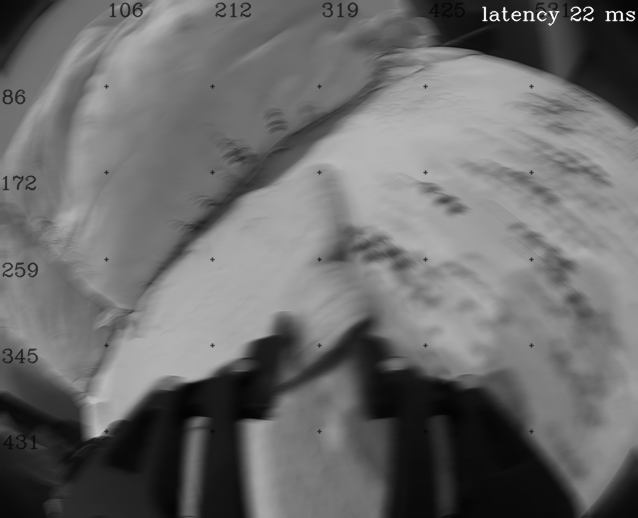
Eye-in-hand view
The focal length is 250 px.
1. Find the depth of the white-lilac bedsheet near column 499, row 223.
Around 4.3 inches.
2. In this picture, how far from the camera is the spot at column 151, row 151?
Around 6.8 inches.
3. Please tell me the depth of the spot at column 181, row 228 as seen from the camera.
Around 9.8 inches.
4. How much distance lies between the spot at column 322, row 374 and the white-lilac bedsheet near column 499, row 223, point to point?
Around 5.0 inches.
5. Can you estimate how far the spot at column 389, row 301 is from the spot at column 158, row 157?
Around 9.0 inches.
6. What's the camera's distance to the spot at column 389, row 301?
Around 5.0 inches.
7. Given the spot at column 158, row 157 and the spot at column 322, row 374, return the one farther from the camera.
The spot at column 158, row 157.
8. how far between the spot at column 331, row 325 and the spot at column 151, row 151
Around 8.5 inches.
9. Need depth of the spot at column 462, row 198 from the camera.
Around 5.1 inches.
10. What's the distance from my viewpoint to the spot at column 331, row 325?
Around 4.1 inches.
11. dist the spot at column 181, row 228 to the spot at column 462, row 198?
Around 10.8 inches.
